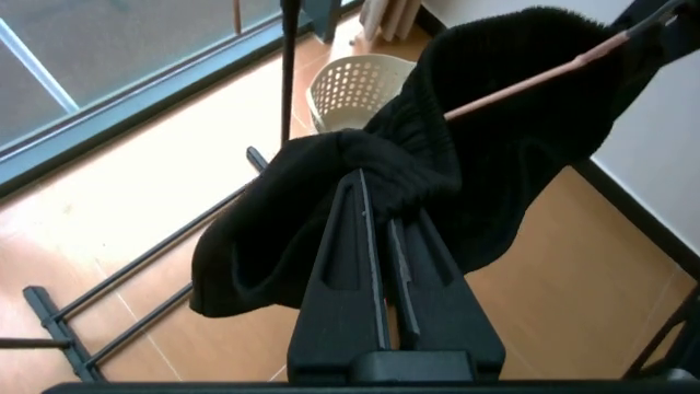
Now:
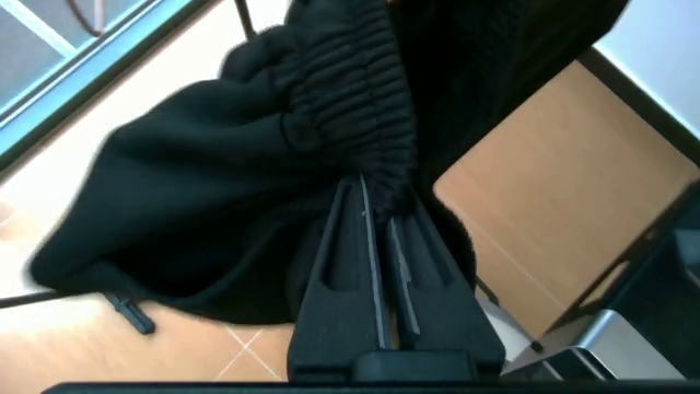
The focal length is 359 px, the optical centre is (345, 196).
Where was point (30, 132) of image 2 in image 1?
[33, 168]
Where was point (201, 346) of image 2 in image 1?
out of view
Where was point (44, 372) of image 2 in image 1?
out of view
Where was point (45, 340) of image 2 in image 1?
out of view
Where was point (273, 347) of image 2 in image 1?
out of view
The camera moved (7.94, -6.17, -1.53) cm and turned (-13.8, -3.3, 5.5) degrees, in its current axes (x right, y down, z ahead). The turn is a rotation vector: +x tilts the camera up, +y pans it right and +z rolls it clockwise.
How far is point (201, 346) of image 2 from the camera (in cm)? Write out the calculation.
In image 1: out of view, so can't triangulate
Depth ~ 111.5 cm
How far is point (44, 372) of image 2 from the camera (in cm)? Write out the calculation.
In image 1: out of view, so can't triangulate
Depth ~ 106.3 cm
